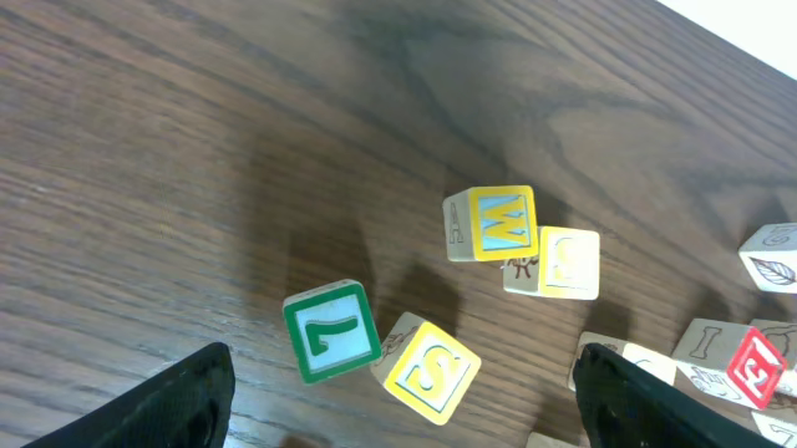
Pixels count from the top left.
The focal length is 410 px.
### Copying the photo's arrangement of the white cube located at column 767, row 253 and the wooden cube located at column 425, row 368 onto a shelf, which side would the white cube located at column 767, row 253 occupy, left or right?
right

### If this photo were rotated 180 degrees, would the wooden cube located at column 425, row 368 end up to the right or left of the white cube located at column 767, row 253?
right

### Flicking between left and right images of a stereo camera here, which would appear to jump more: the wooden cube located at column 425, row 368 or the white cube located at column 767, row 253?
the wooden cube

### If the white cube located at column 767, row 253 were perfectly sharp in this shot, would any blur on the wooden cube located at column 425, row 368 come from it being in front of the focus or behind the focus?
in front of the focus

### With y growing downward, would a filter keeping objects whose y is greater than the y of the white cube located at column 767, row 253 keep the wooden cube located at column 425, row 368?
yes

